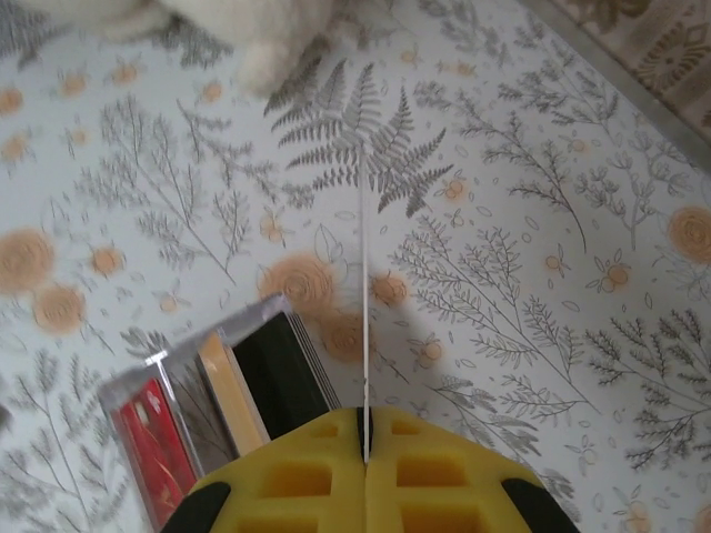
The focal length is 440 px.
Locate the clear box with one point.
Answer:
(134,383)

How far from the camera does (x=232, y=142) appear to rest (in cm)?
29.0

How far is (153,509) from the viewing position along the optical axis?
22.2cm

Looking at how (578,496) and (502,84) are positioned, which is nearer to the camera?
(578,496)

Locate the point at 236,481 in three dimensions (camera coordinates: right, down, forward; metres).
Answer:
(-0.018, 0.032, 0.063)

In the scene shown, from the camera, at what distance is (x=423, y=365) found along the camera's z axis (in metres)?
0.258

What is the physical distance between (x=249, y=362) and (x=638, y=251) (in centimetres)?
25.4

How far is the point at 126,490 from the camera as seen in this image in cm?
23.4

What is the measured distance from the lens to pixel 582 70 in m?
0.317

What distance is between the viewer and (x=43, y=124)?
288mm

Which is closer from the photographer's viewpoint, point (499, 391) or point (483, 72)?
point (499, 391)

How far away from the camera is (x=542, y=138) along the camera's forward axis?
0.301 metres

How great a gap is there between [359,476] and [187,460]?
163 millimetres

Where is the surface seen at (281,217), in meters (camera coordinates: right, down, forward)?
(-0.049, -0.031, 0.278)

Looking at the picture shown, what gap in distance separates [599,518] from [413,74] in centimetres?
30.2

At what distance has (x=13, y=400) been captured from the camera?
243mm

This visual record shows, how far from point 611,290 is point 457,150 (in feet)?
0.443

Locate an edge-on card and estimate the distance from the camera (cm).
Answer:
(363, 289), 26.7 cm

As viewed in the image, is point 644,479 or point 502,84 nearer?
point 644,479
